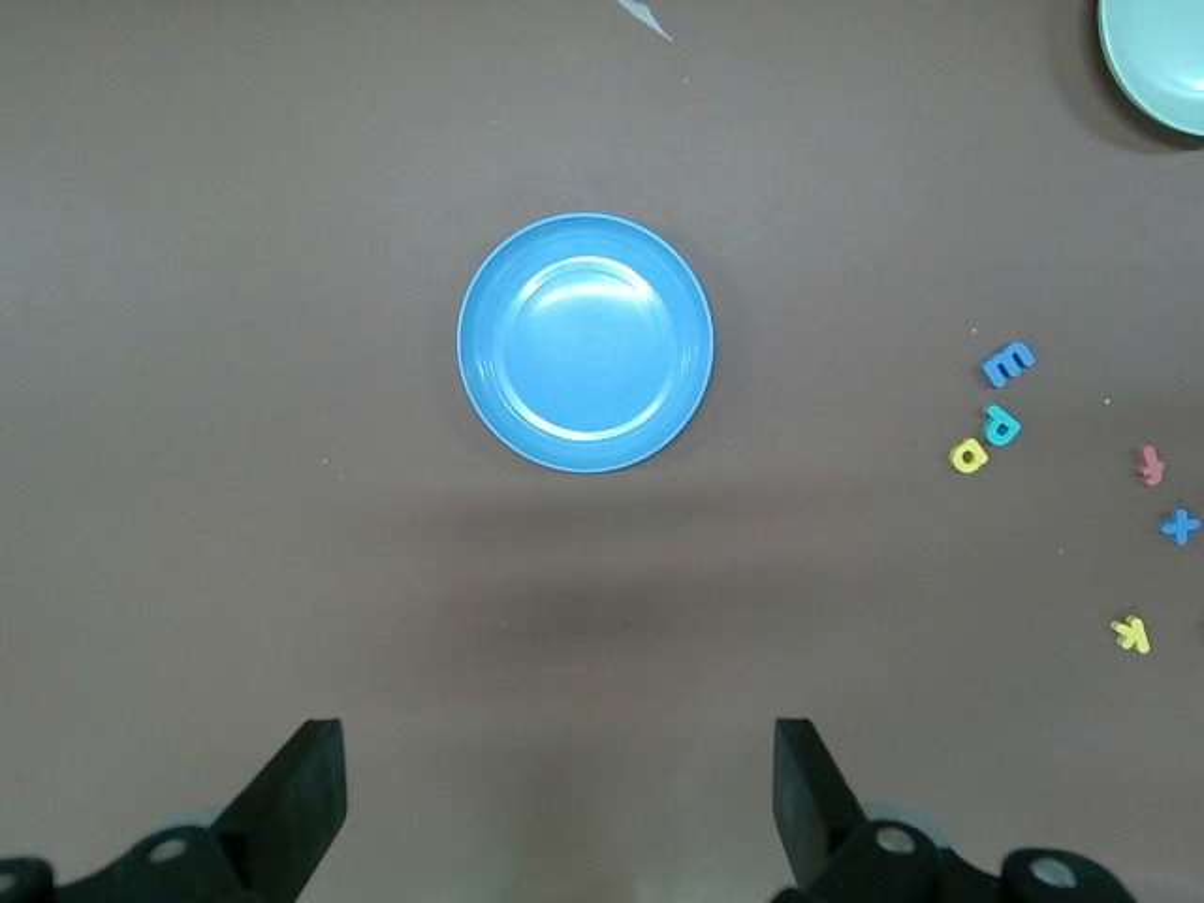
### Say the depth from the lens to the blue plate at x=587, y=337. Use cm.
57.4 cm

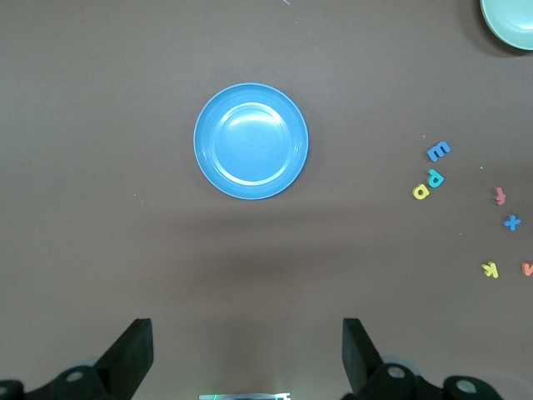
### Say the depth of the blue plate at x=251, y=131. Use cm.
56.5 cm

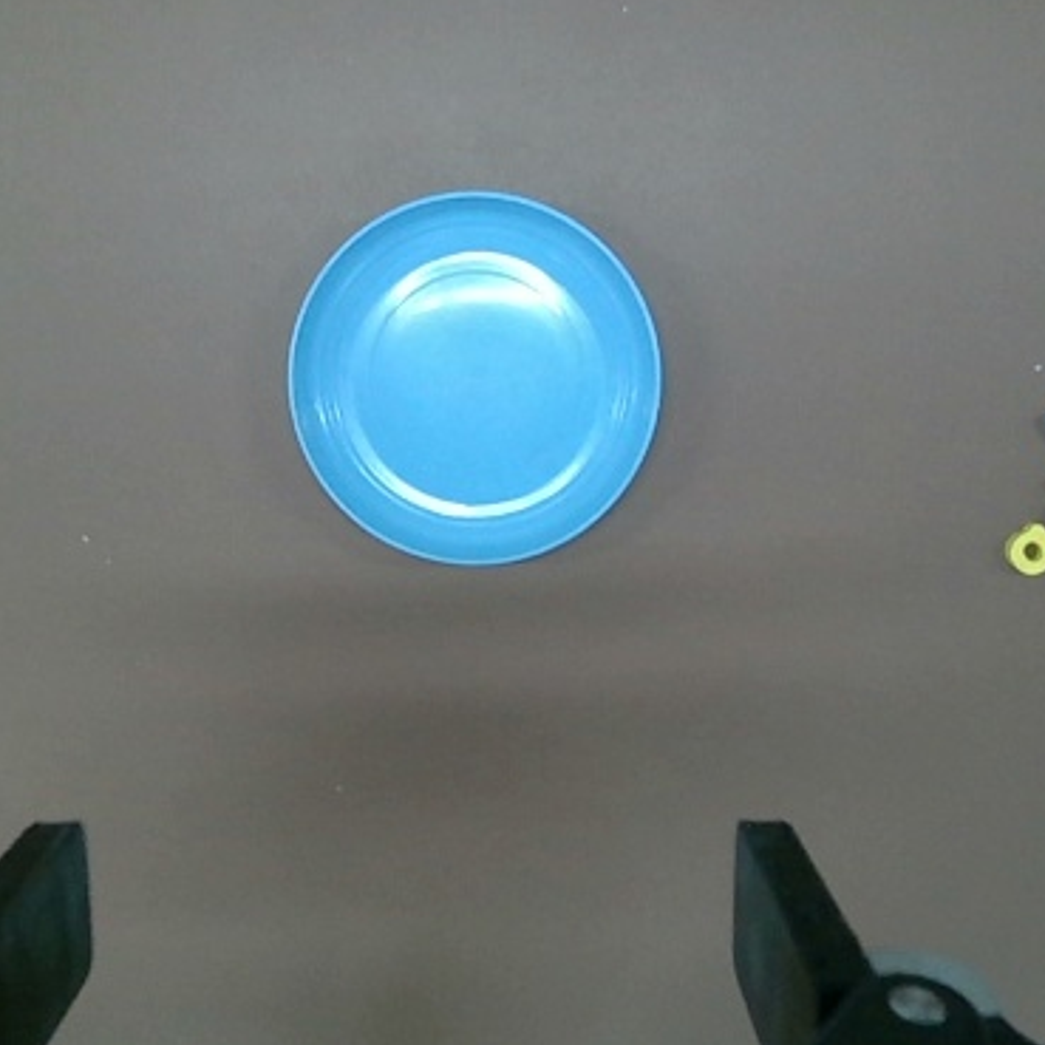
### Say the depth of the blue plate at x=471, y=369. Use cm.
59.6 cm

